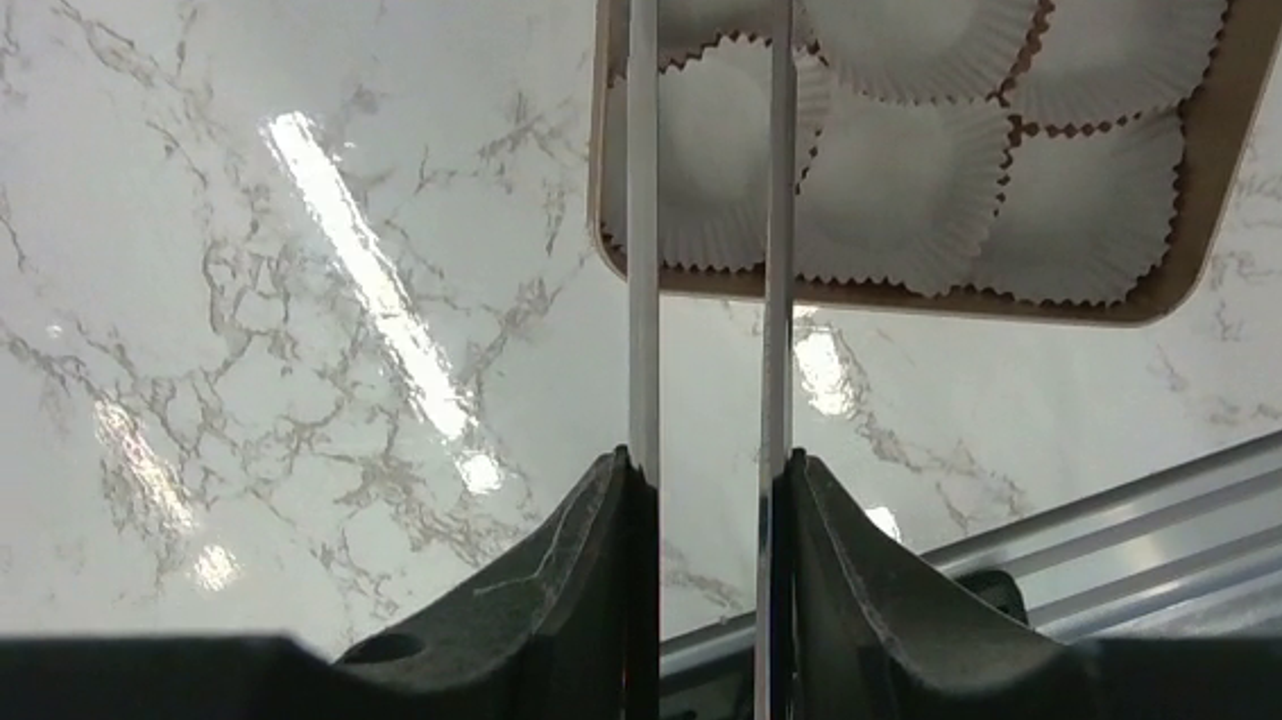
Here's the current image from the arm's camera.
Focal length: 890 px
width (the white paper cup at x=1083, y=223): 0.052 m
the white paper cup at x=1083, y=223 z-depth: 0.296 m
